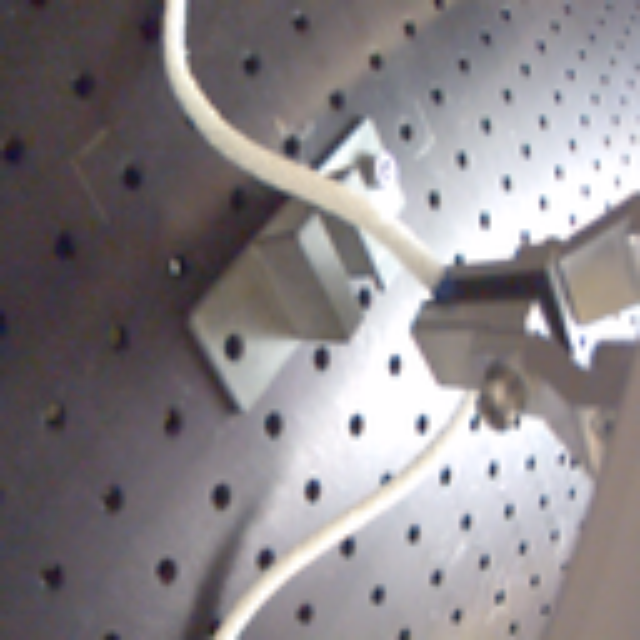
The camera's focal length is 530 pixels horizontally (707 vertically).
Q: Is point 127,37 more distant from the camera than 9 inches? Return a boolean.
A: False
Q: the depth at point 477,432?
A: Roughly 23.4 centimetres.
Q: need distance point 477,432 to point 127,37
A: Roughly 18.9 centimetres.
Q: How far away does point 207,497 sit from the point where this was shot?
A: Roughly 15.7 centimetres.
